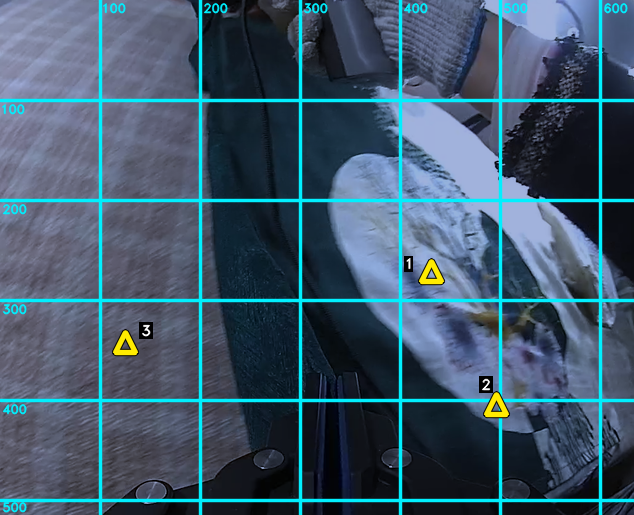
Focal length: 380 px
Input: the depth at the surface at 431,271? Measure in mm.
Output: 252 millimetres.
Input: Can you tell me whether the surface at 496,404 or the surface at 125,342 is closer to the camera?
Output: The surface at 125,342.
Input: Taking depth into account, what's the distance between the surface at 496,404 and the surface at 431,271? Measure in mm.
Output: 100 millimetres.
